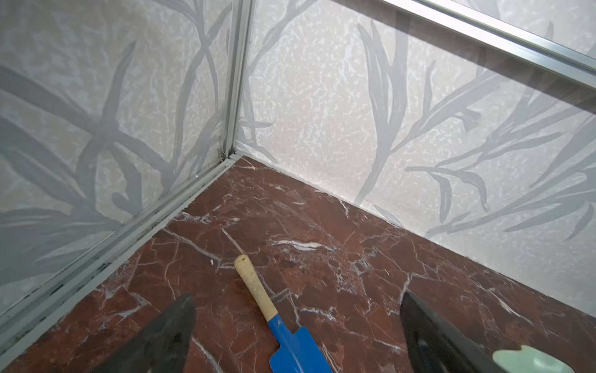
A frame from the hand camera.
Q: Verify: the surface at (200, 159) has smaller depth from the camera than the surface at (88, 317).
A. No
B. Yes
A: A
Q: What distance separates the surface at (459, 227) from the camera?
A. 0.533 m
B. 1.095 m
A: A
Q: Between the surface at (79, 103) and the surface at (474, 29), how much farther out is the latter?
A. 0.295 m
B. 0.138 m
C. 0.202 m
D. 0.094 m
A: D
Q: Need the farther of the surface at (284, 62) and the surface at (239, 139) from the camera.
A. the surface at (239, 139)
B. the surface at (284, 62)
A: A
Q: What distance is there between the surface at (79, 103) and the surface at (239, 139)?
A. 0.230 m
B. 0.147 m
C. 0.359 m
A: C
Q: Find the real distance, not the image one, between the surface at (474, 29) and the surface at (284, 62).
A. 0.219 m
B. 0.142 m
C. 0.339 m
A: C
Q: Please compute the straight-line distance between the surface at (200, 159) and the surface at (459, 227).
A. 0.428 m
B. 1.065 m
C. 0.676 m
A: C
